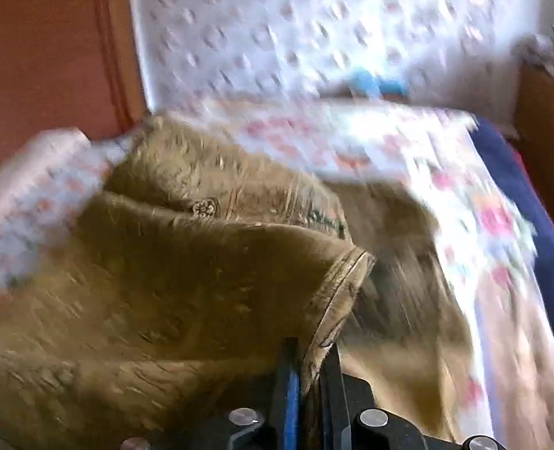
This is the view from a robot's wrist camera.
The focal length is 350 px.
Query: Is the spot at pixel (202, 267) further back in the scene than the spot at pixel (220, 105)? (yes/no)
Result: no
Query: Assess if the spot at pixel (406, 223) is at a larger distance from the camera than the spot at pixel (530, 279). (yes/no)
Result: no
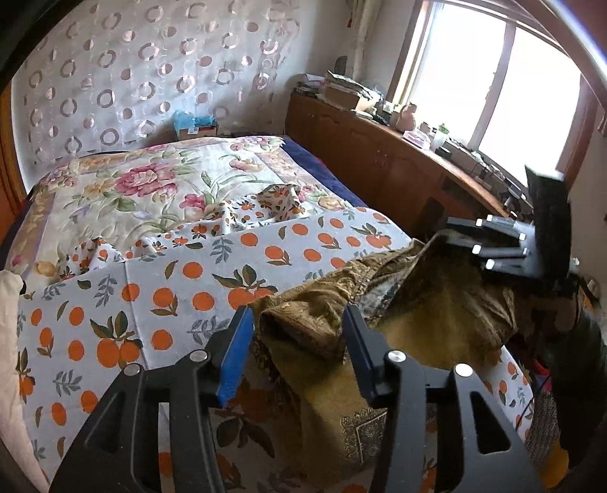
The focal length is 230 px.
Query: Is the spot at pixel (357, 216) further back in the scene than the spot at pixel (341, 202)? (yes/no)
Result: no
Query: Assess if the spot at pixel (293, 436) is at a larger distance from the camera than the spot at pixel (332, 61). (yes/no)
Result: no
